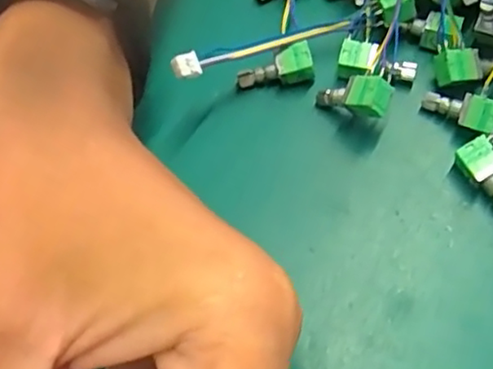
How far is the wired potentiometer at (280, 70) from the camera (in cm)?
24.0
